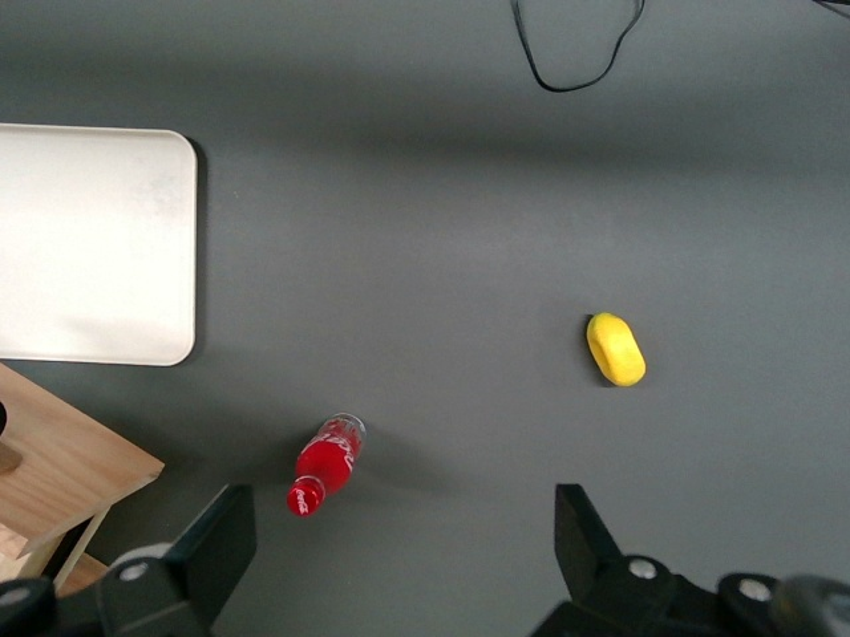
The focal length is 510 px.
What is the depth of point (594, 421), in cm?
60.6
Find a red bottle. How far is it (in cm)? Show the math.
Position in the image: (326, 461)
Edge pixels: (300, 453), (348, 476)
Apparent span = √((348 - 300)² + (476 - 453)²) = 53 px
Physical span ≈ 5.0 cm
Distance = focal length × physical span / apparent span = 510 × 5.0 / 53 = 48.1 cm
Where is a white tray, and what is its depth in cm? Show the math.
Position in the image: (98, 215)
Edge pixels: (98, 129), (98, 361)
Apparent span = 361 - 129 = 232 px
Physical span ≈ 27.0 cm
Distance = focal length × physical span / apparent span = 510 × 27.0 / 232 = 59.4 cm
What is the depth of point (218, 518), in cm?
12.1
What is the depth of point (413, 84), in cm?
58.0
